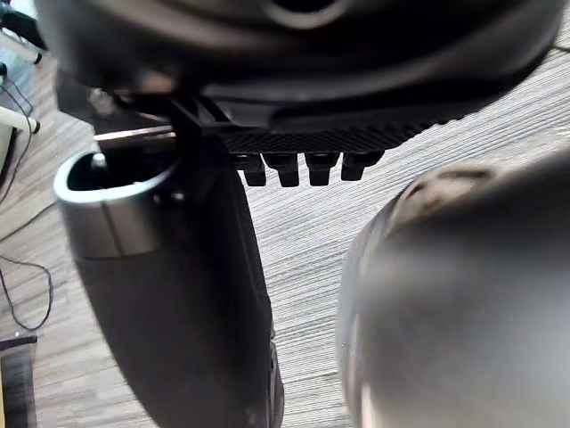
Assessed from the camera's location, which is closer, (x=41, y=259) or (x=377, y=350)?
(x=377, y=350)

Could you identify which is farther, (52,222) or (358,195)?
(52,222)

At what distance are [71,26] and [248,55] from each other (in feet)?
0.083

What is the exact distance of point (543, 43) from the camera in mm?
50

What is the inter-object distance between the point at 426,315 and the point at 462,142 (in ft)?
1.823

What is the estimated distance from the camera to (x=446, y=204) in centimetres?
12.1

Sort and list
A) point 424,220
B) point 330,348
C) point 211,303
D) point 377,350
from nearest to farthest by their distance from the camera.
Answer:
point 211,303 → point 377,350 → point 424,220 → point 330,348

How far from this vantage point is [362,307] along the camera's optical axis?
102 mm

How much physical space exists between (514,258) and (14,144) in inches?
65.32

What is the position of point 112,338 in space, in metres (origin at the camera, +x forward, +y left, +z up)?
(0.049, 0.032, -0.022)

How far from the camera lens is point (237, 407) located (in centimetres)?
6.4

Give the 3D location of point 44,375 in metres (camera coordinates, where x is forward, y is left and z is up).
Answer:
(0.841, 0.788, -0.504)

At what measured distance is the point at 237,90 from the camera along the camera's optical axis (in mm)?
48

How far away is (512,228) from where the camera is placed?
0.276ft

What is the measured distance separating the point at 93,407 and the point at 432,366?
1028 millimetres

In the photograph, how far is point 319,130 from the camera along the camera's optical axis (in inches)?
2.43

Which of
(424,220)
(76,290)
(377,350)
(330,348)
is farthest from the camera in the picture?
(76,290)

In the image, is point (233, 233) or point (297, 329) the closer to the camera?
point (233, 233)

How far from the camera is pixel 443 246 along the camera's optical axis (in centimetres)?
9.2

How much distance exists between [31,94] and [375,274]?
1664 millimetres

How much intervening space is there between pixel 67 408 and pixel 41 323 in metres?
0.291

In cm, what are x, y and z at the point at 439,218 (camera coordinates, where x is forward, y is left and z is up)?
(11.4, -6.3, 0.0)

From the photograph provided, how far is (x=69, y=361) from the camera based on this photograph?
0.811 metres
